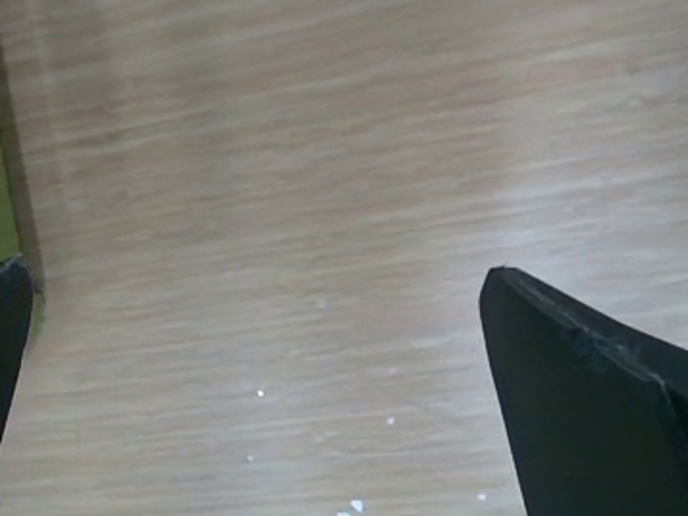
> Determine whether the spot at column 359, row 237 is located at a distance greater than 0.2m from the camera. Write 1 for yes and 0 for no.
1
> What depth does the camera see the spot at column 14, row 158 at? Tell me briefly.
Close to 0.418m.
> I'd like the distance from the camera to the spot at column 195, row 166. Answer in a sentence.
The camera is 0.404m from the spot at column 195, row 166.
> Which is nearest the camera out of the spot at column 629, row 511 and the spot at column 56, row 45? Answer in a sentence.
The spot at column 629, row 511 is closest.
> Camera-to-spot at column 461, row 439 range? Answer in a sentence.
It's about 0.406m away.
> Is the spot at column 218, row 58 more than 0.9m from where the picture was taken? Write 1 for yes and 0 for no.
0
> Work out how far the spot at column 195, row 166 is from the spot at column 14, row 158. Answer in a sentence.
It comes to 0.110m.
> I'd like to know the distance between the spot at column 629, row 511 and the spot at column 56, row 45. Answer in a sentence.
My estimate is 0.393m.
